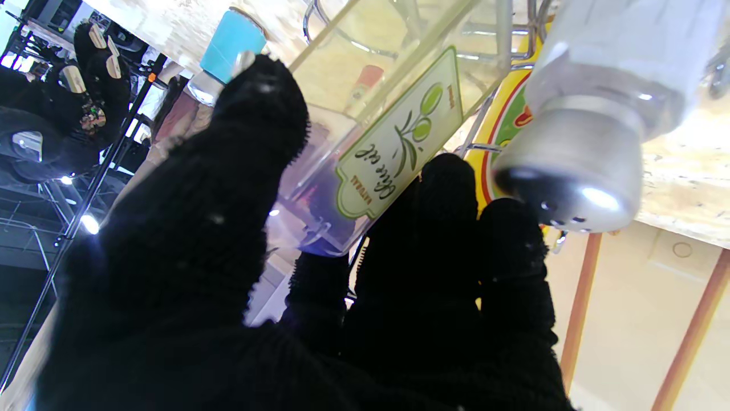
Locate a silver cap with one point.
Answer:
[576,165]

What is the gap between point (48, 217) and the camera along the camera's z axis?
12.273 feet

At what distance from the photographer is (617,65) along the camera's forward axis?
0.247 feet

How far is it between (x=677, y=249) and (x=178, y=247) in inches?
15.89

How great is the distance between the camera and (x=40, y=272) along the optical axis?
135.01 inches

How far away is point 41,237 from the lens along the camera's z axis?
11.958ft

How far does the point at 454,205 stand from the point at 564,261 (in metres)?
0.294

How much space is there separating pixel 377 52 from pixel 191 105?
0.916 meters

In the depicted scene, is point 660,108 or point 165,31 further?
point 165,31

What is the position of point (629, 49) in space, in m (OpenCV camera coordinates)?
(0.065, -0.039, 0.074)

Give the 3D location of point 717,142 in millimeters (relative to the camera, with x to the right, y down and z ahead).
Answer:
(185, -35, 158)

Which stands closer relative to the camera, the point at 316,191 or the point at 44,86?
the point at 316,191

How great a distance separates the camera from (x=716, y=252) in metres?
0.272

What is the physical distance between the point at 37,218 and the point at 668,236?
535.5 centimetres

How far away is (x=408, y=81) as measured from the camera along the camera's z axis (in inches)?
3.85

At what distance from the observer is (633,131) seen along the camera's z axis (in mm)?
77

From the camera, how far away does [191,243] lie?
0.056 metres
